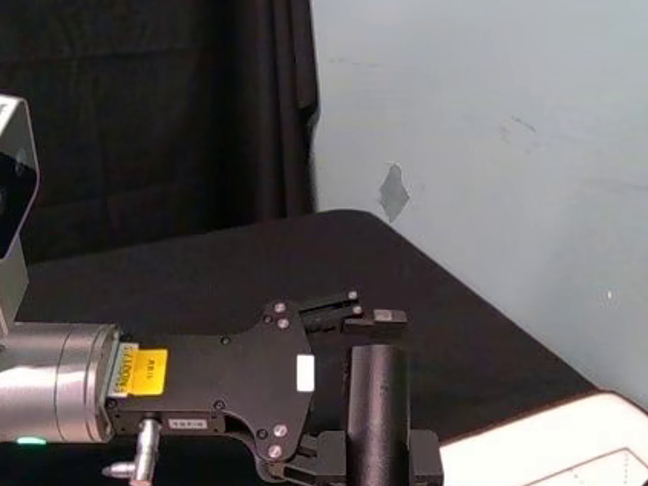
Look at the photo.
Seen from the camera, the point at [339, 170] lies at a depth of 89.1 centimeters.
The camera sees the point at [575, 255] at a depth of 49.0 centimeters.
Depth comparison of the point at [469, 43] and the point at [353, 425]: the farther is the point at [469, 43].
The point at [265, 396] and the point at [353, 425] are 12.4 centimeters apart.
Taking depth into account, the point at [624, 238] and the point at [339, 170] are 50.3 centimeters apart.
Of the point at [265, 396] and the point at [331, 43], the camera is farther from the point at [331, 43].
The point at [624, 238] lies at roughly 44.2 centimeters from the camera.
